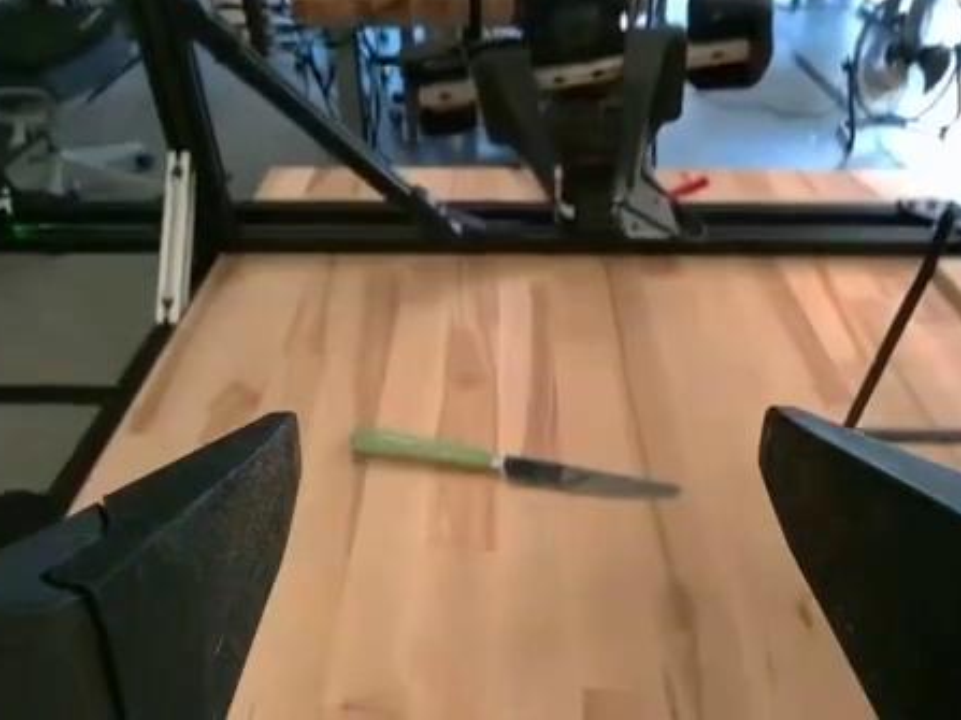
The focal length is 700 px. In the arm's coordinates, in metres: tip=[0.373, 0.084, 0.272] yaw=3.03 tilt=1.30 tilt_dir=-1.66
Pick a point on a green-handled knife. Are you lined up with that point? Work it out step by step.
Green-handled knife: at (525, 471)
Where the gripper would land if lowered straight down: below the image
Error right in the image ≈ 0.001 m
Error up in the image ≈ 0.243 m
Image right, in the arm's axes = (cos(yaw), sin(yaw)) = (cos(3.03), sin(3.03)) = (-0.994, 0.111)
Image up, in the arm's axes = (-sin(yaw), cos(yaw)) = (-0.111, -0.994)
Move = error right * image right + error up * image up = 0.001 * (-0.994, 0.111) + 0.243 * (-0.111, -0.994) = (-0.028, -0.241) m
New position = tip + move = (0.373, 0.084) + (-0.028, -0.241) = (0.345, -0.157) m
Length of the move = sqrt((-0.028)^2 + (-0.241)^2) = 0.243 m
Lined up (within 0.02 m)? 0.243 >= 0.02, so no
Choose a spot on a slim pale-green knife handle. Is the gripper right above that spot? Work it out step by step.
Slim pale-green knife handle: at (373, 441)
Where the gripper would land if lowered straight down: below the image
Error right in the image ≈ -0.102 m
Error up in the image ≈ 0.263 m
Image right, in the arm's axes = (cos(yaw), sin(yaw)) = (cos(3.03), sin(3.03)) = (-0.994, 0.111)
Image up, in the arm's axes = (-sin(yaw), cos(yaw)) = (-0.111, -0.994)
Move = error right * image right + error up * image up = -0.102 * (-0.994, 0.111) + 0.263 * (-0.111, -0.994) = (0.072, -0.273) m
New position = tip + move = (0.373, 0.084) + (0.072, -0.273) = (0.445, -0.189) m
Length of the move = sqrt(0.072^2 + (-0.273)^2) = 0.282 m
Lined up (within 0.02 m)? 0.282 >= 0.02, so no
